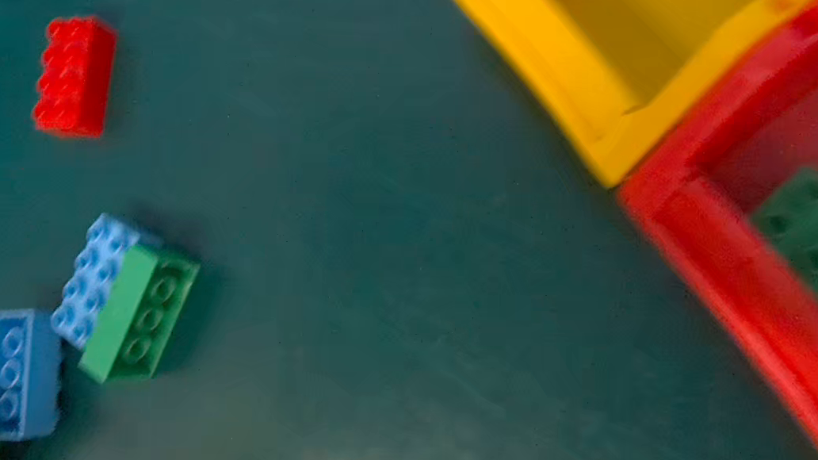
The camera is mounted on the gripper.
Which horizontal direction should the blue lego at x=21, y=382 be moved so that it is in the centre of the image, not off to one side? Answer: right
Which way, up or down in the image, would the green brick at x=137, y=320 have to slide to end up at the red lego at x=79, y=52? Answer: up
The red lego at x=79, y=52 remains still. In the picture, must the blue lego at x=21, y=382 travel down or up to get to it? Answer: up
